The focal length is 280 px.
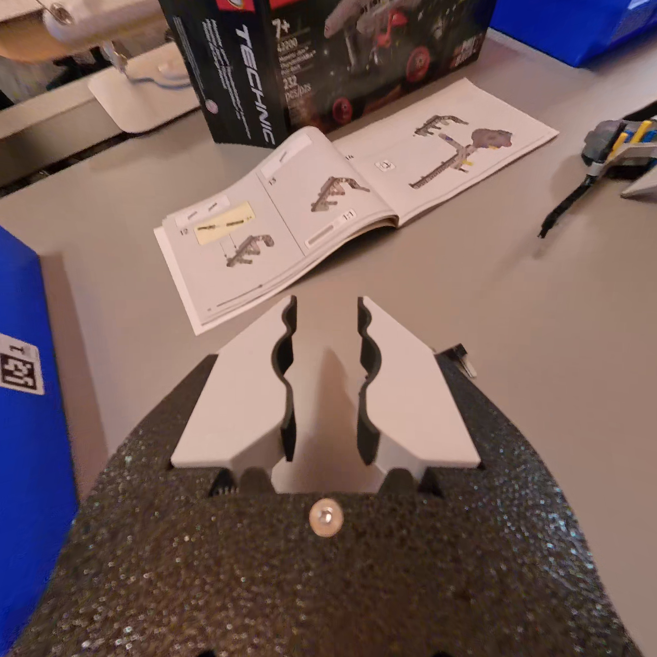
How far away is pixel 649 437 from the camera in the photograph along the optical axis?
0.165m

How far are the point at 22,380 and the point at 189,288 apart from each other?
0.116 m

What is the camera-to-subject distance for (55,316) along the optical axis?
22.8 centimetres

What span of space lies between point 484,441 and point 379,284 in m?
0.165

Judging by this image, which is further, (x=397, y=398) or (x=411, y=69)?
(x=411, y=69)

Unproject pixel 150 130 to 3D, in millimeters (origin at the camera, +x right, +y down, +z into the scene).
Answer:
(-208, -231, 321)

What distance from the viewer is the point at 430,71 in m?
0.306

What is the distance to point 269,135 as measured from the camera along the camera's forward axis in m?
0.281

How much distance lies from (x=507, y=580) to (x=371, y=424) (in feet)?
0.119

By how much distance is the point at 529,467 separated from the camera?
0.062 m

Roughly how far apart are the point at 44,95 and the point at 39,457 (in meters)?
0.487

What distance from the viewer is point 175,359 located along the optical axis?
0.206m

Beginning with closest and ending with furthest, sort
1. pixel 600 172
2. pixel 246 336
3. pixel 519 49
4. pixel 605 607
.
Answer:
1. pixel 605 607
2. pixel 246 336
3. pixel 600 172
4. pixel 519 49

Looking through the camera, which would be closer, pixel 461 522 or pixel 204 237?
pixel 461 522

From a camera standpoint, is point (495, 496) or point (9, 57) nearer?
point (495, 496)

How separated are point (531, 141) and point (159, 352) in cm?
38.6

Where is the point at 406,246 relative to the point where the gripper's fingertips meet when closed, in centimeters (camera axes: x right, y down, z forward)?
(6.5, -5.5, 8.0)

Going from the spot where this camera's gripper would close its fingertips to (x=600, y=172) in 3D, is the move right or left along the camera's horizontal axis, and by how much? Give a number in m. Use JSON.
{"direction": "right", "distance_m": 0.212}

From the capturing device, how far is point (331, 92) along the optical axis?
0.264 m

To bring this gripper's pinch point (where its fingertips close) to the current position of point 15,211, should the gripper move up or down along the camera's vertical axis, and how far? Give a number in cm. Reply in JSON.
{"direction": "up", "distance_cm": 10.4}

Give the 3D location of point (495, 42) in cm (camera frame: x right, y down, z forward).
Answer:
(20.8, -35.6, 34.3)

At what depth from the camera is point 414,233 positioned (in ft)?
0.780

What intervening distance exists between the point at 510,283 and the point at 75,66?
7.561 ft

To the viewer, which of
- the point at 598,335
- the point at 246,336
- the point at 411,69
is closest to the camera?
the point at 246,336

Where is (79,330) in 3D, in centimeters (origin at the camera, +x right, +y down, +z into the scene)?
(-20.0, 0.2, 22.1)

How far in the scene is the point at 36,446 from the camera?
0.157 meters

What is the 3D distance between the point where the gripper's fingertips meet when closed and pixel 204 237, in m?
0.164
